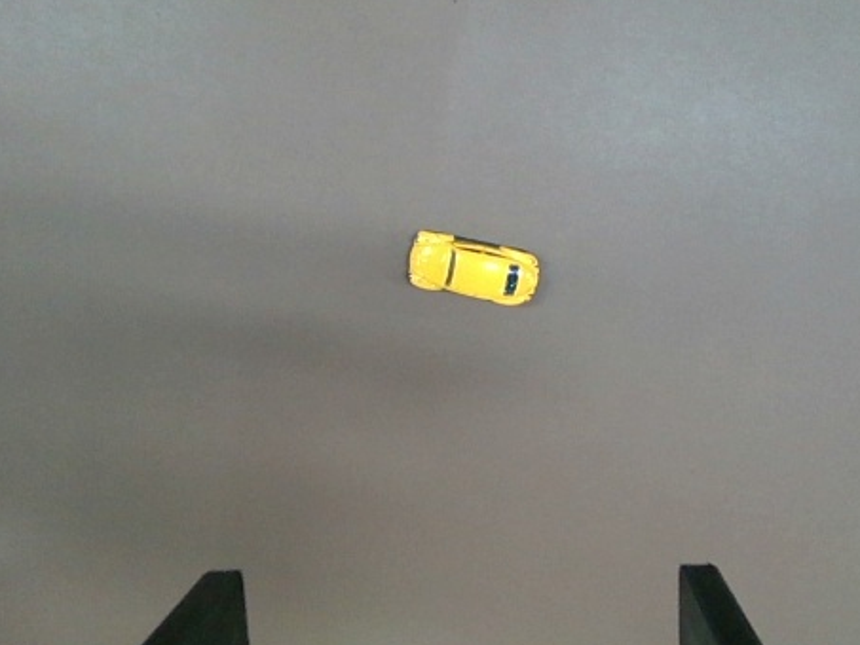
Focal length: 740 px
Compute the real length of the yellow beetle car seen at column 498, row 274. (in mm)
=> It's about 105 mm long.
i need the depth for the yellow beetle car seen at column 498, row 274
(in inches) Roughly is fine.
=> It's roughly 23 in from the lens.
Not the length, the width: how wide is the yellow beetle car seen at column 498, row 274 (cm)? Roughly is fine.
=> Somewhere near 4 cm.
